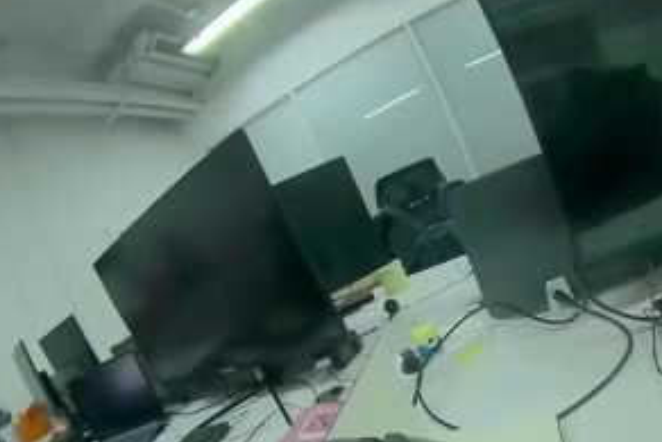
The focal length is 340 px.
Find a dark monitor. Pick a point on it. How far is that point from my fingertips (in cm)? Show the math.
Where the fingertips would meet: pixel (357, 428), depth: about 10.7 cm
Dark monitor: pixel (320, 200), depth: about 108.9 cm
Forward = object depth - fingertip depth = 108.9 - 10.7 = 98.2 cm
Right of the fingertips: about -17.9 cm
Down from the fingertips: about -26.4 cm
Straight-line distance = sqrt(forward^2 + right^2 + down^2) = sqrt(98.2^2 + (-17.9)^2 + (-26.4)^2) = 103.3 cm
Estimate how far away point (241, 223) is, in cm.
53.9
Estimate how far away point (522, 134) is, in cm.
275.0
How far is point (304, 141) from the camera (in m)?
3.343
